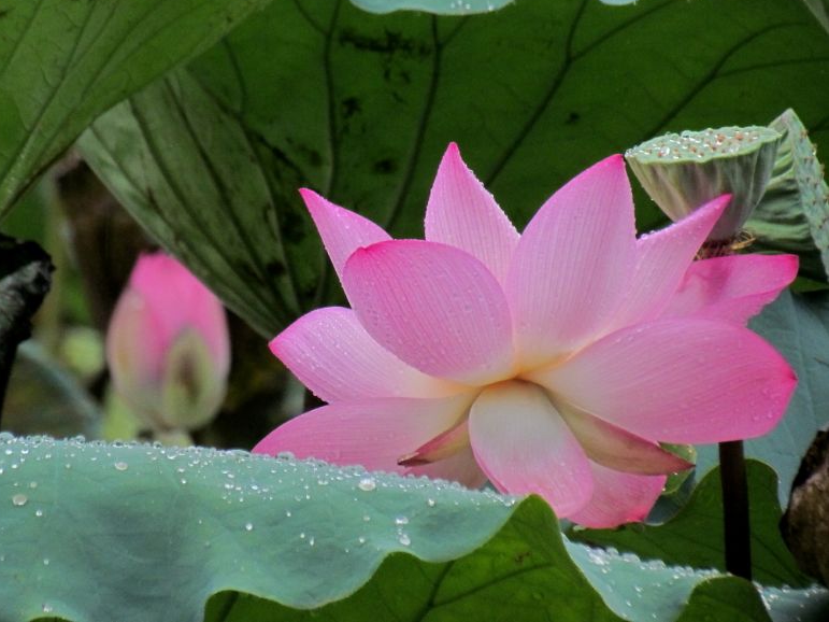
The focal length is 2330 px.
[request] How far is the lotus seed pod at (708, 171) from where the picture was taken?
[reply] 96.6 centimeters.
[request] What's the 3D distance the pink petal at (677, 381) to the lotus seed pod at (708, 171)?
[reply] 8.8 centimeters.
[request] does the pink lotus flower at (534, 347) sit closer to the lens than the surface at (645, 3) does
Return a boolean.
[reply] True
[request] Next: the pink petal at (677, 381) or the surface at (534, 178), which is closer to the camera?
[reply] The pink petal at (677, 381).
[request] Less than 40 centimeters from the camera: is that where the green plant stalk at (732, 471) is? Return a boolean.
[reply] False
